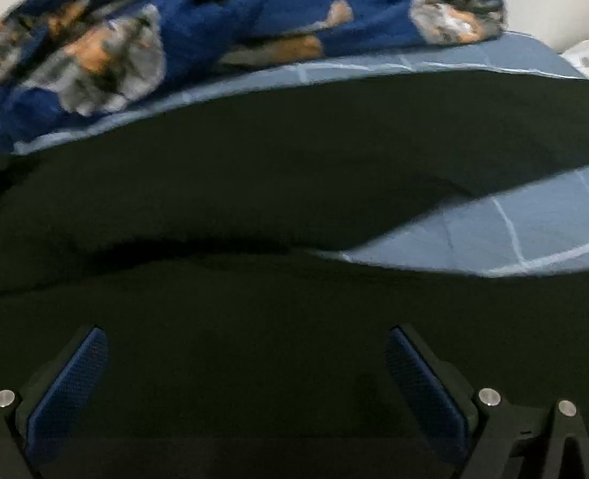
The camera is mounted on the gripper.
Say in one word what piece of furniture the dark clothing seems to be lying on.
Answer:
Bed
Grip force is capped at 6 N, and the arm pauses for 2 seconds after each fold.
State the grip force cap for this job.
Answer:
The grip force is capped at 6 N.
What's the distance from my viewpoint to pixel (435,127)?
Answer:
I'd say 0.258 meters.
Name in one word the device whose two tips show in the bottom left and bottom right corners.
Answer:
Gripper
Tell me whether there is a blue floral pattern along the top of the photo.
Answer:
Yes, there is a blue floral pattern along the top.
